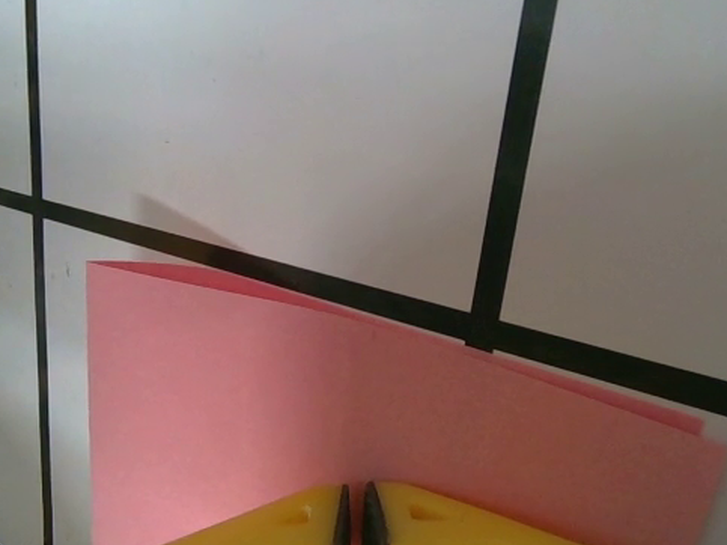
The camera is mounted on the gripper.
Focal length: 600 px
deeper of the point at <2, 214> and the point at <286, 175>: The point at <2, 214>.
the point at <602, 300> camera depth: 2.8in.
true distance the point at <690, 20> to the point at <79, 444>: 5.4in.
